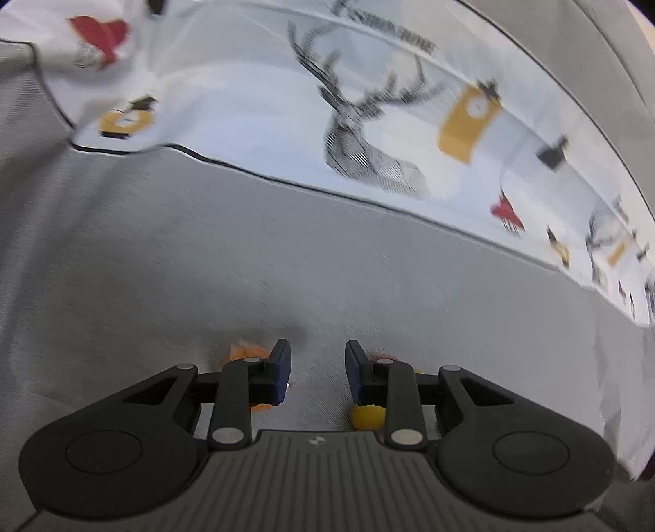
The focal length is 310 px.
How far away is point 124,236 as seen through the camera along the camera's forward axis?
0.18m

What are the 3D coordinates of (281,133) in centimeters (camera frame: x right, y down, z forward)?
(-3.7, -13.6, 27.2)

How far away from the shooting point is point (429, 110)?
323 mm

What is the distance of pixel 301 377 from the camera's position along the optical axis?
0.649ft

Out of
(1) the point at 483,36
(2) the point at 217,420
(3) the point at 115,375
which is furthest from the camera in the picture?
(1) the point at 483,36

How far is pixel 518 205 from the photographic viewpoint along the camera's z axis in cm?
38.7

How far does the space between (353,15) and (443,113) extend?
167 mm

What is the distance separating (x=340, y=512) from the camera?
0.04m

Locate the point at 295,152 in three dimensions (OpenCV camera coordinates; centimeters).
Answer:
(-2.3, -11.4, 27.0)

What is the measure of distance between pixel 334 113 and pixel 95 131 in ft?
0.82

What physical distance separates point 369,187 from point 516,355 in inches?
9.61

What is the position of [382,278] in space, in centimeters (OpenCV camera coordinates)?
(5.2, 0.4, 25.1)

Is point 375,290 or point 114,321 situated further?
point 375,290

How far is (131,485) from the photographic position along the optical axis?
3.9cm

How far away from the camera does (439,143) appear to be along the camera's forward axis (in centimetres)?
34.7

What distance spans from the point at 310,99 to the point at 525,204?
0.36 meters

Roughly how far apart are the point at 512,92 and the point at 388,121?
0.18 m

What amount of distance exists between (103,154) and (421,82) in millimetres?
344

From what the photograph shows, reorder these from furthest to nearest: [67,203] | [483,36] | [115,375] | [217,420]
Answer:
[483,36], [67,203], [115,375], [217,420]

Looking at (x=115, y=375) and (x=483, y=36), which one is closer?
(x=115, y=375)

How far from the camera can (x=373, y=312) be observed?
237 mm

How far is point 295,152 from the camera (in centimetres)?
27.0

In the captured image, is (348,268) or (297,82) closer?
(348,268)
